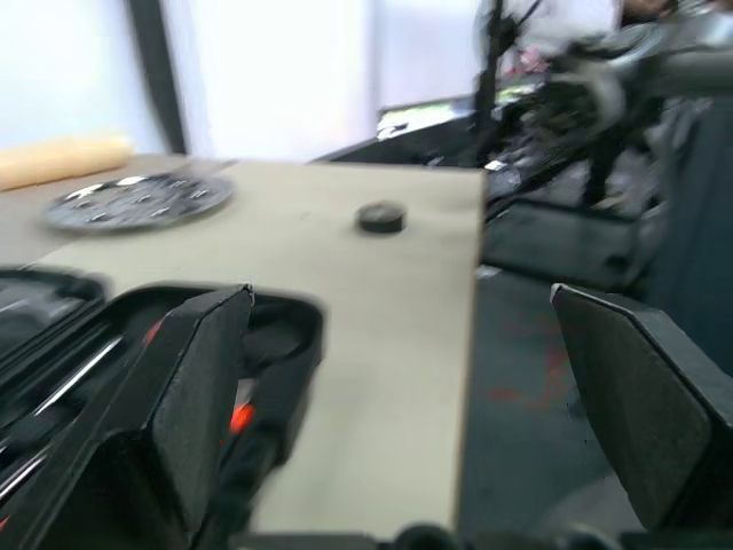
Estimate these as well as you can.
- What's the depth to the spot at x=294, y=433? Report lengths in mm. A rough figure will do. Reply in plain English.
- Seen from the camera, the spot at x=294, y=433 lies at a depth of 197 mm.
- Distance, the spot at x=81, y=386 to the spot at x=281, y=479? Report lengths in mm. A rough figure will do. Reply in plain English.
- The distance of the spot at x=81, y=386 from the spot at x=281, y=479 is about 109 mm.
- Out of the spot at x=281, y=479 and the spot at x=581, y=379, which is closer in? Reply in plain English.
- The nearer to the camera, of the spot at x=281, y=479 and the spot at x=581, y=379, is the spot at x=581, y=379.
